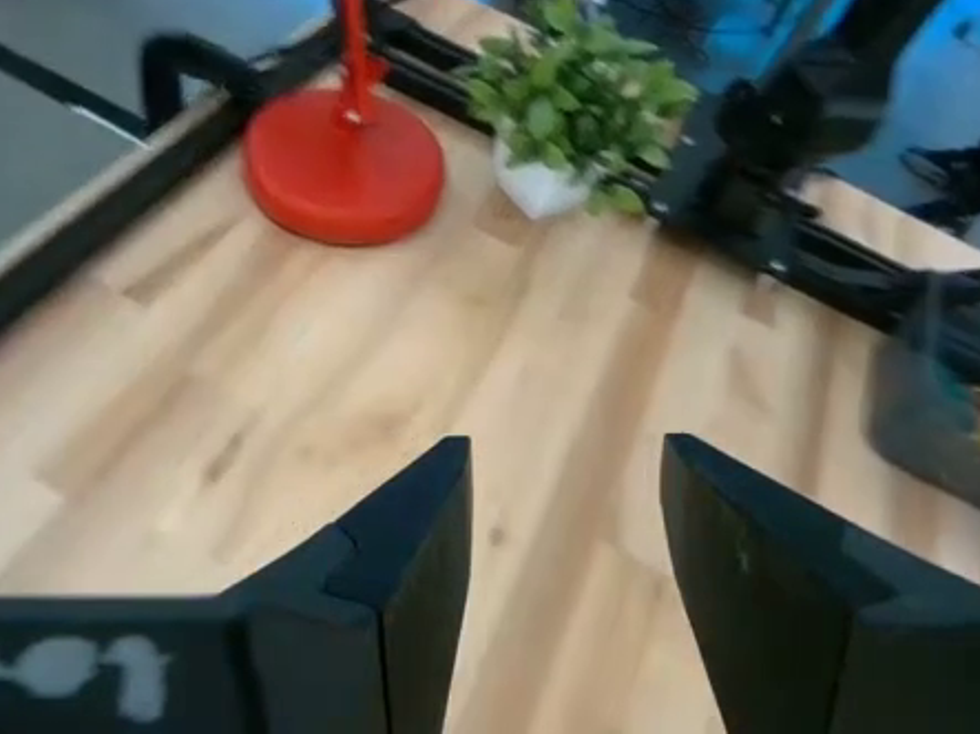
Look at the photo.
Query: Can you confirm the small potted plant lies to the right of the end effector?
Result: yes
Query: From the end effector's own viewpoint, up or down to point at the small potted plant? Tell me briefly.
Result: Up, in the camera frame.
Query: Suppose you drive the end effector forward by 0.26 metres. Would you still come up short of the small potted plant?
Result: yes
